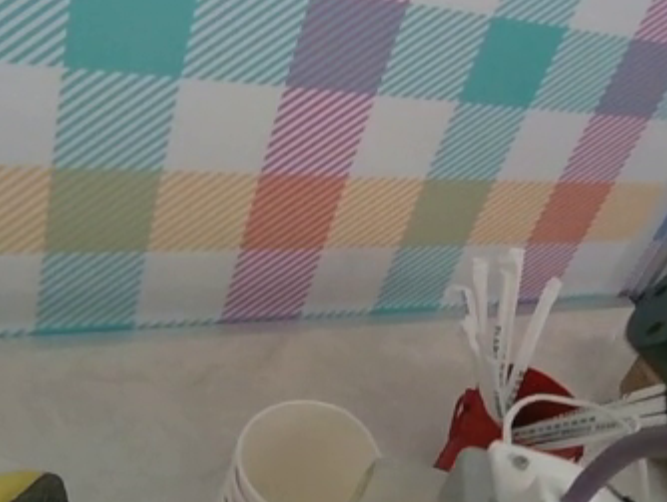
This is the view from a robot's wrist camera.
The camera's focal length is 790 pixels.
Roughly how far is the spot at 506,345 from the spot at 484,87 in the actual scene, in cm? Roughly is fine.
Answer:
24 cm.
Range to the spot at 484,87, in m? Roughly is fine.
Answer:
0.73 m.
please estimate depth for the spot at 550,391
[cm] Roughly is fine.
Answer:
67 cm.
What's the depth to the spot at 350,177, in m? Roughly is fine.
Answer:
0.74 m.
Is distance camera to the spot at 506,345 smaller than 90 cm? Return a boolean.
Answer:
True
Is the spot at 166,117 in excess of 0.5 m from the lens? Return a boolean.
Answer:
True
